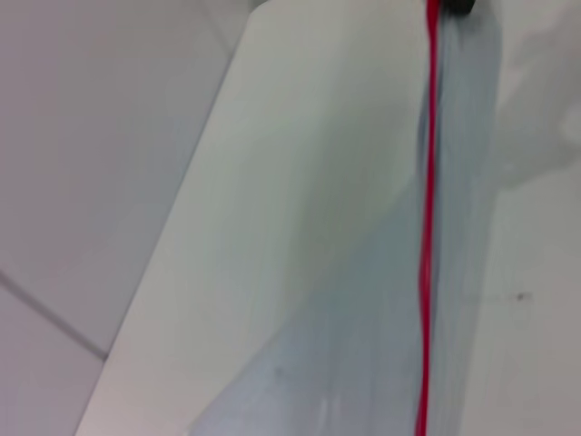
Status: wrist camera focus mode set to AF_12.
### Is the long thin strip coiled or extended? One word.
Extended

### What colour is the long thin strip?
The long thin strip is red.

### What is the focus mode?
The focus mode is AF_12.

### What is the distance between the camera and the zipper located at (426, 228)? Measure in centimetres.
Approximately 39.9 centimetres.

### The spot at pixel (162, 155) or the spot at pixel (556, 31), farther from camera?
I think the spot at pixel (162, 155).

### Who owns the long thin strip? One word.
Unknown

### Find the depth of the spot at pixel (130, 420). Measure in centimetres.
Its depth is about 42.1 centimetres.

